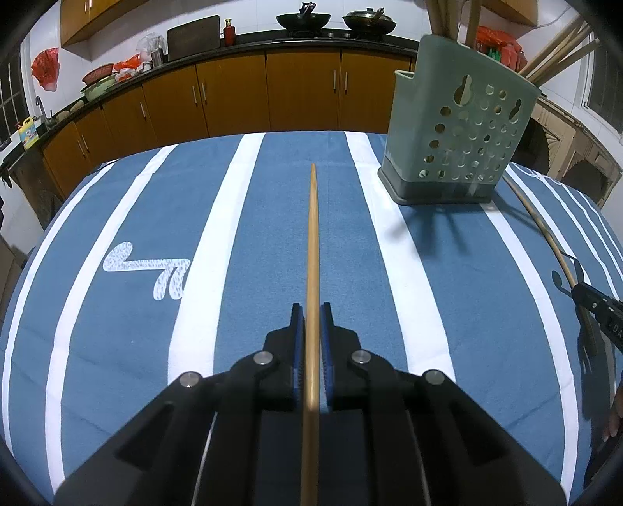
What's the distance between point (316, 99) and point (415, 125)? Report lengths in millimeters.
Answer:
1213
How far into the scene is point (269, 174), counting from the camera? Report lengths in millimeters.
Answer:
222
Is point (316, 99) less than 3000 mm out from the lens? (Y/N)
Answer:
Y
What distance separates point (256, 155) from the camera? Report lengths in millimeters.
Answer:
248
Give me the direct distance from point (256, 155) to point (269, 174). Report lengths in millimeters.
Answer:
46
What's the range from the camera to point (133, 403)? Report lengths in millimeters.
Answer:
89
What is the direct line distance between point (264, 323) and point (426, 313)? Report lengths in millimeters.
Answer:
97
